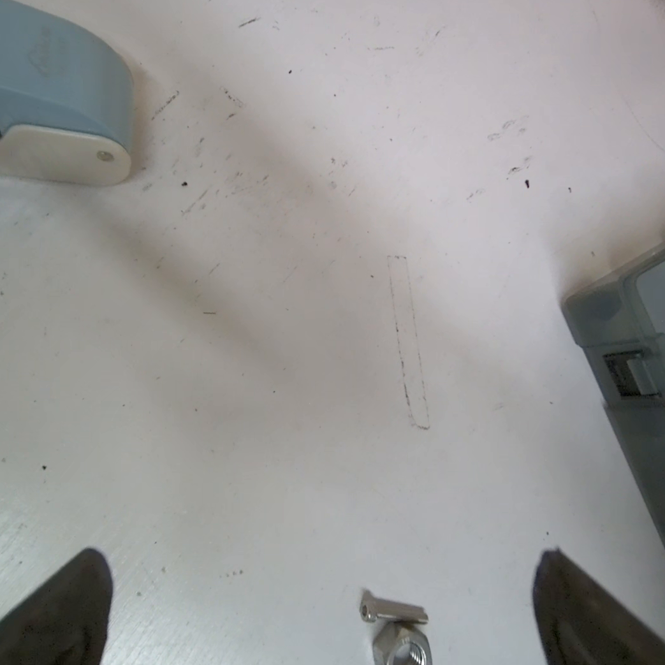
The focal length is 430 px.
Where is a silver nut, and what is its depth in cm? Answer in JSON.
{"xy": [399, 646], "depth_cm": 19.1}
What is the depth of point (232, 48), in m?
0.225
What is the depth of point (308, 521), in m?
0.198
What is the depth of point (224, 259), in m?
0.205
